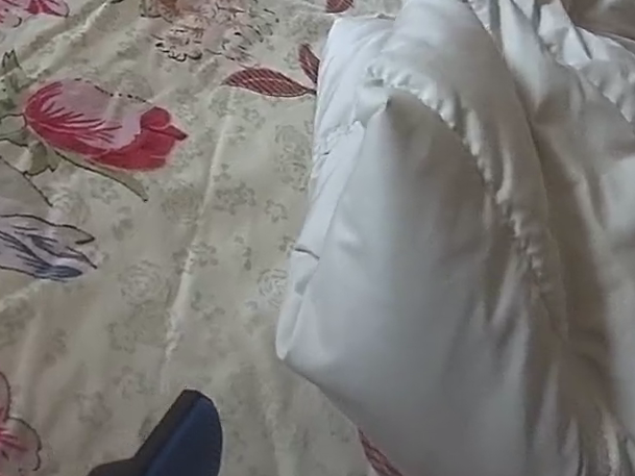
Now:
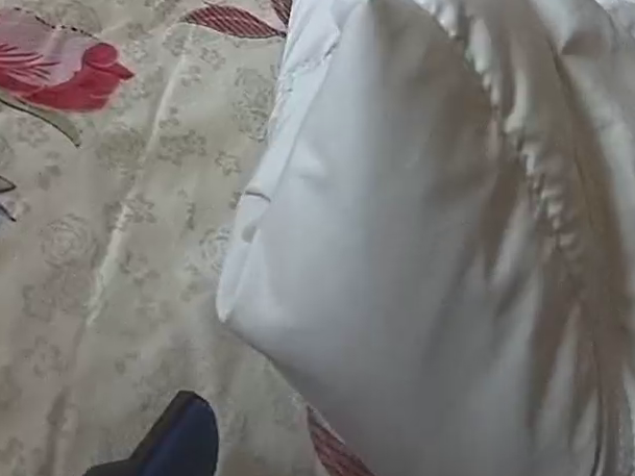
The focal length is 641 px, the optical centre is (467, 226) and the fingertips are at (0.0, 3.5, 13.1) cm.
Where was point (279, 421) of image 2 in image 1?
[334, 433]
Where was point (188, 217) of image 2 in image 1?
[245, 259]
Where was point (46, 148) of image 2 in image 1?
[117, 203]
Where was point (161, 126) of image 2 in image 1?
[215, 180]
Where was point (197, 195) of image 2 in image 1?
[251, 240]
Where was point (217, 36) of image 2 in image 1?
[255, 97]
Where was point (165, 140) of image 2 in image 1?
[219, 192]
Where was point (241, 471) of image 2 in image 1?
[304, 475]
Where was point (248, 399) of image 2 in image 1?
[307, 414]
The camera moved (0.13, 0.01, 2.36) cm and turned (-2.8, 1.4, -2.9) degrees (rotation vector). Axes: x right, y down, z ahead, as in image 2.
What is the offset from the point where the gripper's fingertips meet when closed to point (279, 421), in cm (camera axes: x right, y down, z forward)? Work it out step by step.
In image 1: (334, 433)
Lens distortion: too large to triangulate
Estimated depth ≈ 13.0 cm
Right of the camera ≈ -4.1 cm
Down from the camera ≈ 4.2 cm
From the fingertips = (right, down, depth) - fingertips = (-4.1, 4.2, 13.0) - (0.0, 3.5, 13.1) = (-4.1, 0.7, -0.1) cm
Between the fingers? maybe
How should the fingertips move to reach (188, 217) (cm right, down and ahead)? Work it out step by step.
In image 1: (245, 259)
Lens distortion: too large to triangulate
Estimated depth ≈ 13.8 cm
Right of the camera ≈ -6.4 cm
Down from the camera ≈ -0.2 cm
From the fingertips = (right, down, depth) - fingertips = (-6.4, -0.2, 13.8) - (0.0, 3.5, 13.1) = (-6.4, -3.7, 0.7) cm
Between the fingers? no
